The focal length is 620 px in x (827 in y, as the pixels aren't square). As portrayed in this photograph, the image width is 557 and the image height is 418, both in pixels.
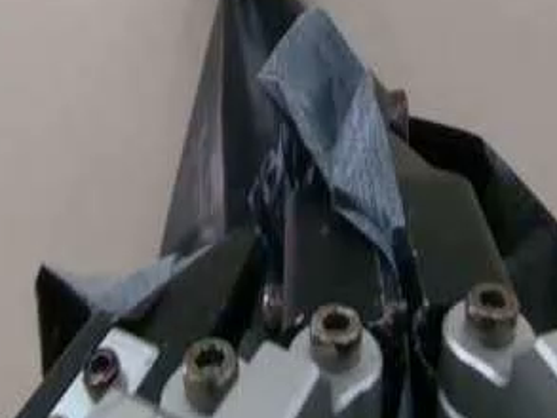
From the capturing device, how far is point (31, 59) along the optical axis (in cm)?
53.7

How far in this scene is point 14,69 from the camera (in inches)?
21.36

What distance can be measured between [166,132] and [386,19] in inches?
7.32

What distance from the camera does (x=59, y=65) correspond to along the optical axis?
1.733 feet

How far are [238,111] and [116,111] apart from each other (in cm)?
14.0

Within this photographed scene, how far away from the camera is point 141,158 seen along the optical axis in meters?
0.51

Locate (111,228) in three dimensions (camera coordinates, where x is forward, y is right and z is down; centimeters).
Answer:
(51.9, -13.7, 1.2)

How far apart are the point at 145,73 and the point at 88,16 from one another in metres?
0.07

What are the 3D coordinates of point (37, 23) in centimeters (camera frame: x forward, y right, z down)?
(53.3, -20.6, -11.9)

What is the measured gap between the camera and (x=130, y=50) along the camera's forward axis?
1.664 feet

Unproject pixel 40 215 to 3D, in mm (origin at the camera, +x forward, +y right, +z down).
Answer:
(540, -203, 4)

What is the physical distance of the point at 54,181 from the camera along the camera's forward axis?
0.53 m

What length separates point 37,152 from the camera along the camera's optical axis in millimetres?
539

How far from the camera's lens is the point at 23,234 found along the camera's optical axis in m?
0.55

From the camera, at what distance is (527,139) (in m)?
0.41
